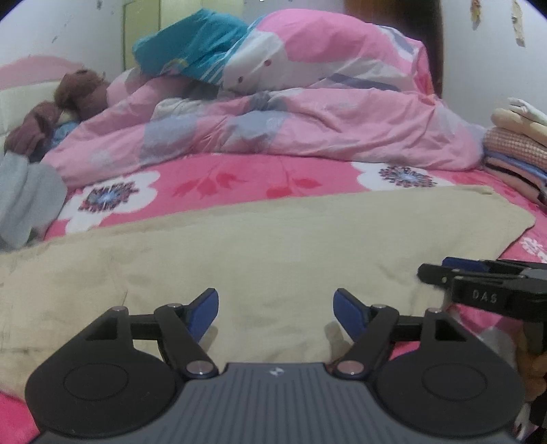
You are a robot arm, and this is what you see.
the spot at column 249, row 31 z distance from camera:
60.1 centimeters
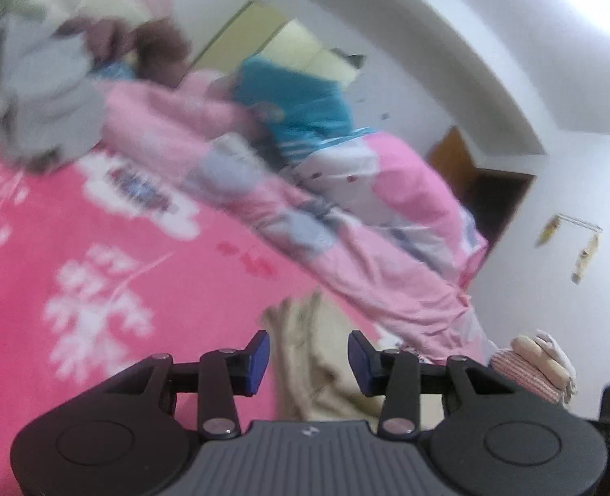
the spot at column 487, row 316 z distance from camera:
183.0 centimeters
